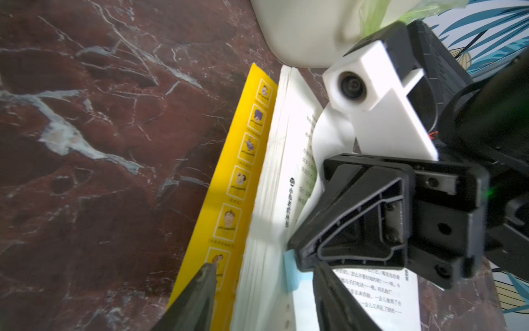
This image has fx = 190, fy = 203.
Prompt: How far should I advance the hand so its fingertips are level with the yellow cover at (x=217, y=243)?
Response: 0.9 in in the pointing direction.

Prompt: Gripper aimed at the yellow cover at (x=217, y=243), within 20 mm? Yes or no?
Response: No.

